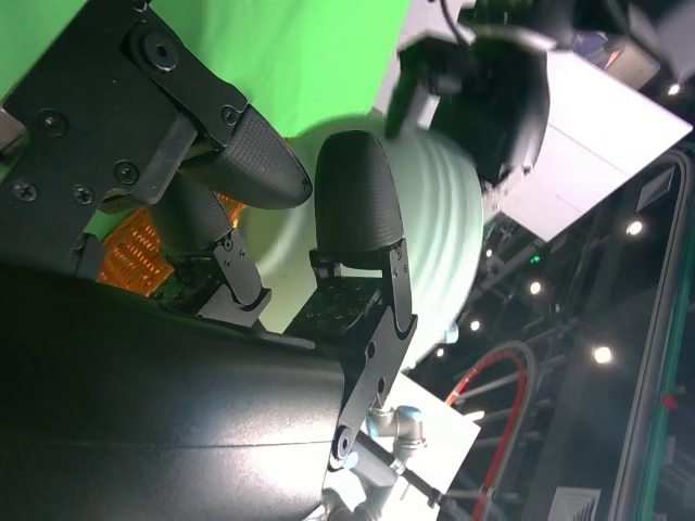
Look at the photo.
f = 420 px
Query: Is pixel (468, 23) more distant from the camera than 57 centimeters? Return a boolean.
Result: false
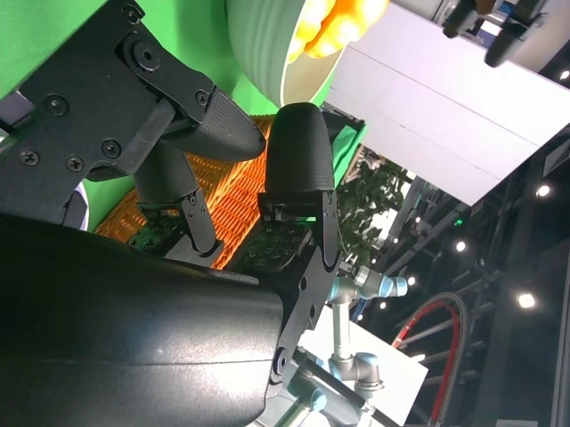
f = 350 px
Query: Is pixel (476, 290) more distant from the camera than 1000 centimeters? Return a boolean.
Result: false
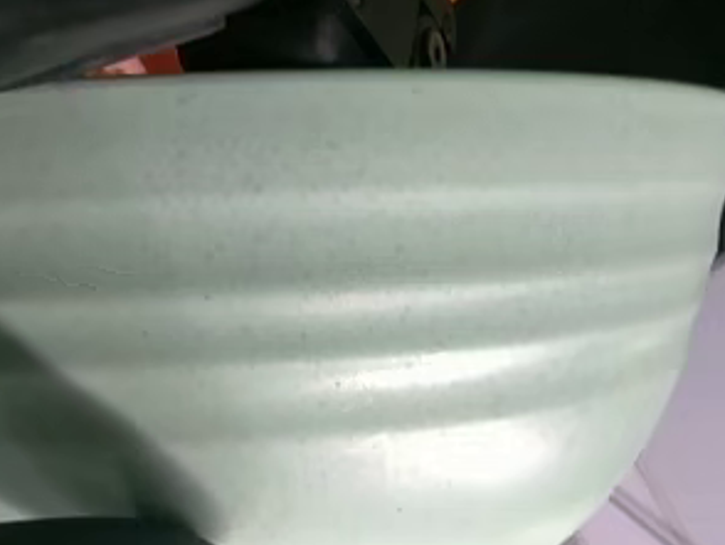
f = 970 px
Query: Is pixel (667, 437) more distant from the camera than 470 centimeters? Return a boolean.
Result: false
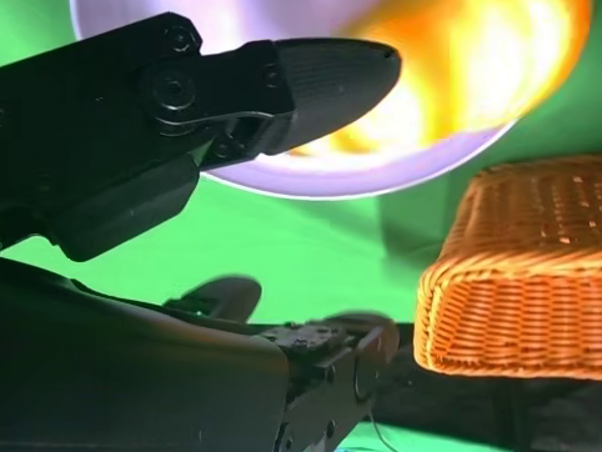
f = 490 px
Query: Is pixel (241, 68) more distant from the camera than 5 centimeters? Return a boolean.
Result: true
